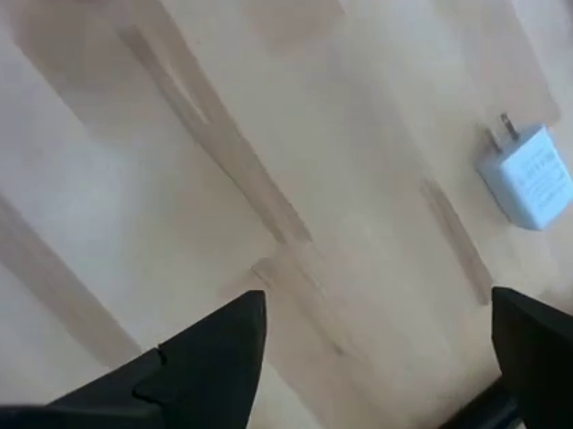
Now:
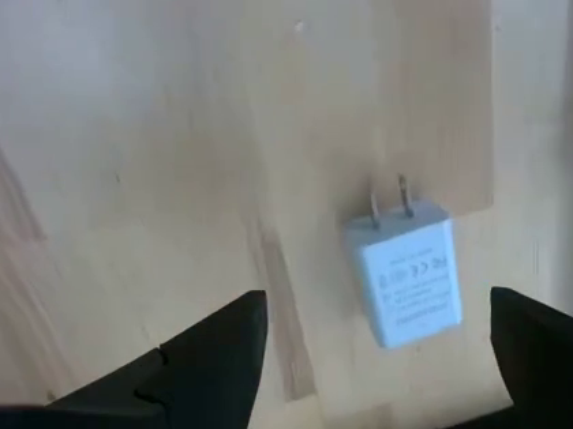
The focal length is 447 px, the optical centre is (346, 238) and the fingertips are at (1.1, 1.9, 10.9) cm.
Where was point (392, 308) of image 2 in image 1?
[533, 198]
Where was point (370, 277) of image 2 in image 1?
[512, 181]
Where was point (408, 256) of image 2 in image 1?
[530, 159]
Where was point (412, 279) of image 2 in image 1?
[538, 173]
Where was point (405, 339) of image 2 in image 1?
[550, 217]
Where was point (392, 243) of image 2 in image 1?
[516, 155]
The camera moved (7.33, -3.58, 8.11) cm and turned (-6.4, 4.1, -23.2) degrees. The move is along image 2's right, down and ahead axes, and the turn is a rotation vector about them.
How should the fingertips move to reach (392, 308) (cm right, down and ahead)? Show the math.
Same point in image 1: (533, 198)
Lens distortion: small
With the camera's turn undone = (533, 198) rotated by (6.4, -4.1, 23.2) degrees = (509, 220)
Disparity in x = 509 − 392 = 117 px
Pixels from centre = 509 − 346 = 163 px
Depth = (focal length × move right − pixels from centre × move ahead) / disparity = (447 × 7.33 − 163 × 8.11) / 117 = (3276.51 − 1321.93) / 117 = 1954.58 / 117 = 16.7 cm
Right of the camera = (x − centre x) × depth / focal length = (392 − 346) × 16.7 / 447 = 1.7 cm
Down from the camera = (y − centre y) × depth / focal length = (308 − 238) × 16.7 / 447 = 2.6 cm
Offset = (right, down, depth) − fingertips = (1.7, 2.6, 16.7) − (1.1, 1.9, 10.9) = (0.6, 0.7, 5.8) cm
Between the fingers? no
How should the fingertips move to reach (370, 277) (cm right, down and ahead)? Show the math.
Same point in image 1: (512, 181)
Lens distortion: small
With the camera's turn undone = (512, 181) rotated by (6.4, -4.1, 23.2) degrees = (498, 196)
Disparity in x = 498 − 370 = 128 px
Pixels from centre = 498 − 346 = 152 px
Depth = (focal length × move right − pixels from centre × move ahead) / disparity = (447 × 7.33 − 152 × 8.11) / 128 = (3276.51 − 1232.72) / 128 = 2043.79 / 128 = 16.0 cm
Right of the camera = (x − centre x) × depth / focal length = (370 − 346) × 16.0 / 447 = 0.9 cm
Down from the camera = (y − centre y) × depth / focal length = (277 − 238) × 16.0 / 447 = 1.4 cm
Offset = (right, down, depth) − fingertips = (0.9, 1.4, 16.0) − (1.1, 1.9, 10.9) = (-0.2, -0.5, 5.1) cm
Between the fingers? no
